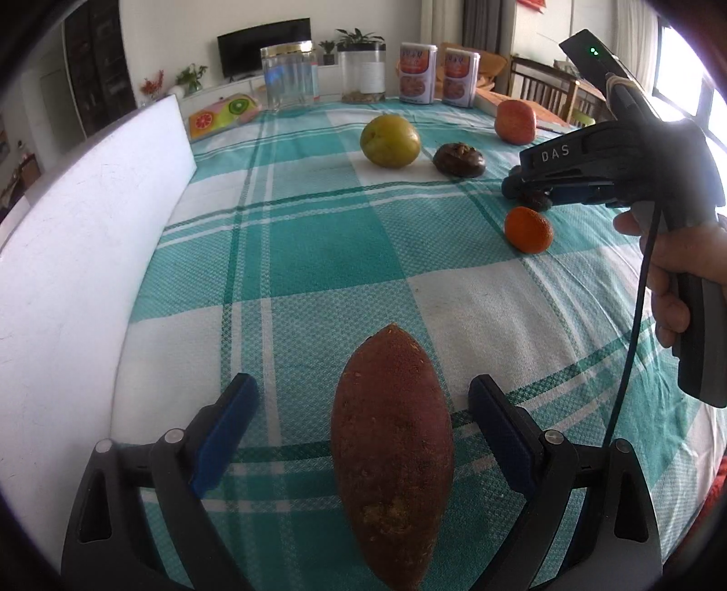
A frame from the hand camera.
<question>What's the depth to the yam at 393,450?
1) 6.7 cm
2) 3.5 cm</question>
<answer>1</answer>
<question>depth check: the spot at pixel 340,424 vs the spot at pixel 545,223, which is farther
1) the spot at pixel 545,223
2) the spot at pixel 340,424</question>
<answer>1</answer>
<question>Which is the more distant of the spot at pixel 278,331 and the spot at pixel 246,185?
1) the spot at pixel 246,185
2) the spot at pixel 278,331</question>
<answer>1</answer>
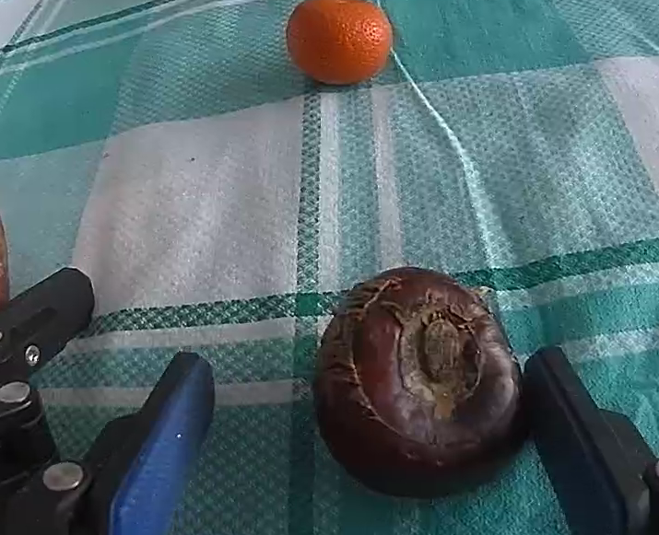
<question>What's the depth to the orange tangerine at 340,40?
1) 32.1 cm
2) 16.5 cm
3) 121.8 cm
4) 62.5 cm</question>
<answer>2</answer>
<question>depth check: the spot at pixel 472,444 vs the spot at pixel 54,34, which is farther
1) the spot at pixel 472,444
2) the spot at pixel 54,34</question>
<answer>2</answer>
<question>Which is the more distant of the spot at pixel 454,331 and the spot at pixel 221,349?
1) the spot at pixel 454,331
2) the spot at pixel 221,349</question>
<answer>2</answer>
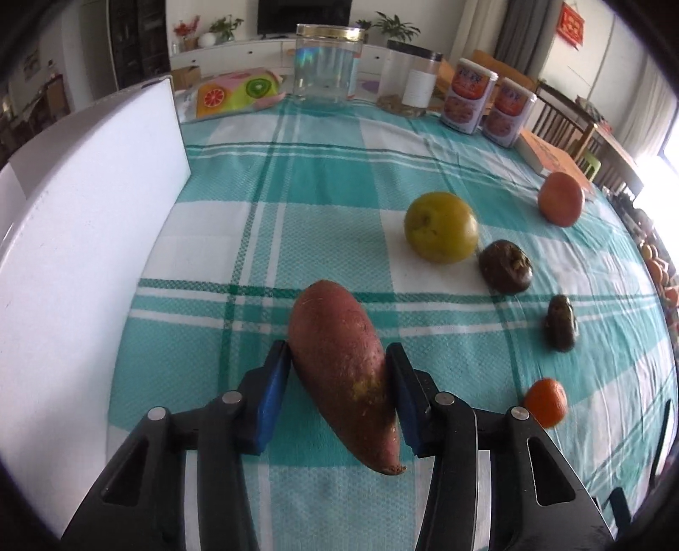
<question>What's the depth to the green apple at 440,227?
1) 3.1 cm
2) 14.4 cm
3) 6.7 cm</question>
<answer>2</answer>
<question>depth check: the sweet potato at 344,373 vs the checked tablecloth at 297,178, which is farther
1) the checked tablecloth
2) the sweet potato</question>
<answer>1</answer>
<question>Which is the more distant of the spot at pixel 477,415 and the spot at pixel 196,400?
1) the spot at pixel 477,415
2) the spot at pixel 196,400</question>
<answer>2</answer>
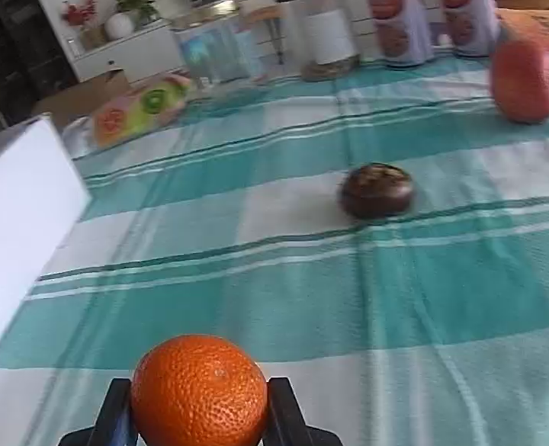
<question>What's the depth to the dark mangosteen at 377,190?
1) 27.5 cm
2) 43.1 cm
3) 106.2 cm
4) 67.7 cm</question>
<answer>1</answer>
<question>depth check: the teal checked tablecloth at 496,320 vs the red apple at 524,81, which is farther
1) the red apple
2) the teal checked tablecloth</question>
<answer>1</answer>
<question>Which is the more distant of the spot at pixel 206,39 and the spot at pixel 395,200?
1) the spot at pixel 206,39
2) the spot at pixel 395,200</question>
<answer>1</answer>
